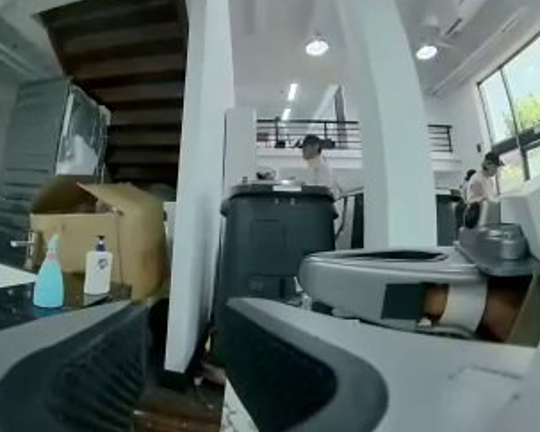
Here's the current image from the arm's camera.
In this photo, of the spot at 164,43 and the spot at 339,70, the one closer to the camera is the spot at 164,43.
From where the picture was taken, the spot at 359,58 is about 115 centimeters away.
The depth of the spot at 41,218 is 92 centimeters.
The depth at the spot at 111,31 is 161 centimeters.
When the spot at 327,91 and the spot at 188,8 are compared by distance to the camera, the closer is the spot at 188,8.
The estimated distance from the spot at 359,58 to the spot at 41,218 is 164 centimeters.
